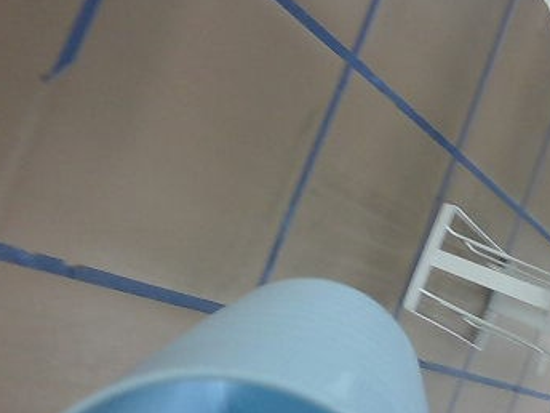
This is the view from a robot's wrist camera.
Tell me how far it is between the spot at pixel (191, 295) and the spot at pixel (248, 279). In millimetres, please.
Just about 61 mm.
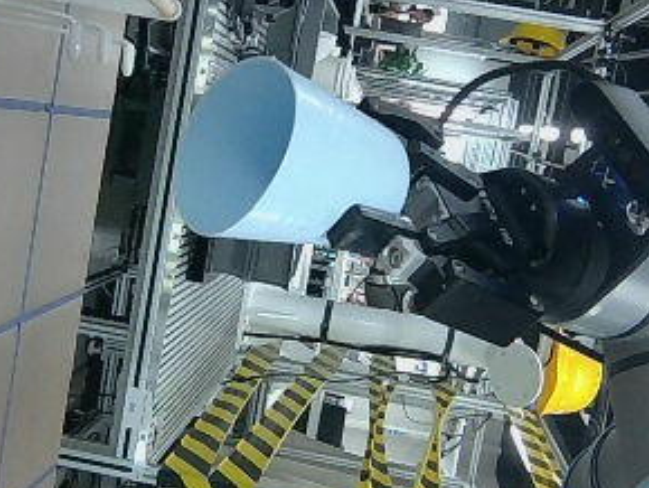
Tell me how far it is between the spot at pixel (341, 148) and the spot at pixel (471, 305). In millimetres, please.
Just about 90 mm.
